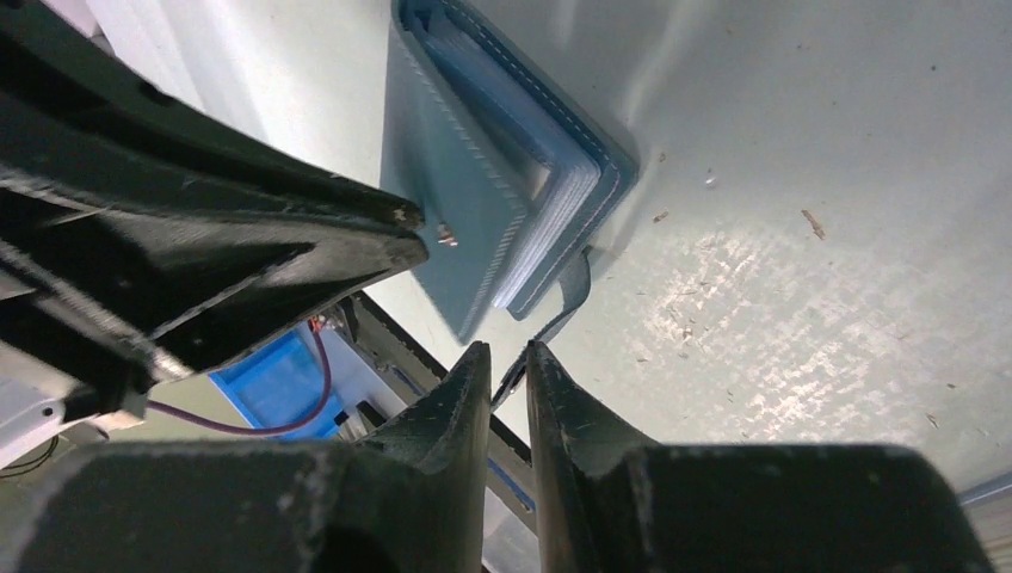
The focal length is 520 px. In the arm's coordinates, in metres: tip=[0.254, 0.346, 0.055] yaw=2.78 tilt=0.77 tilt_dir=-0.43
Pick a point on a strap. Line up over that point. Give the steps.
Strap: at (574, 277)
Where the gripper would land: (590, 278)
Gap right in the image ≈ -0.005 m
Gap up in the image ≈ -0.002 m
Image right, in the arm's axes = (cos(yaw), sin(yaw)) = (cos(2.78), sin(2.78)) = (-0.935, 0.354)
Image up, in the arm's axes = (-sin(yaw), cos(yaw)) = (-0.354, -0.935)
Move = gap right × image right + gap up × image up = -0.005 × (-0.935, 0.354) + (-0.002) × (-0.354, -0.935) = (0.005, 0.000) m
Target = tip + move = (0.254, 0.346) + (0.005, 0.000) = (0.259, 0.346) m
Distance to move = √(0.005² + 0.000²) = 0.005 m
Lined up before the move (within 0.02 m)? 0.005 < 0.02, so yes
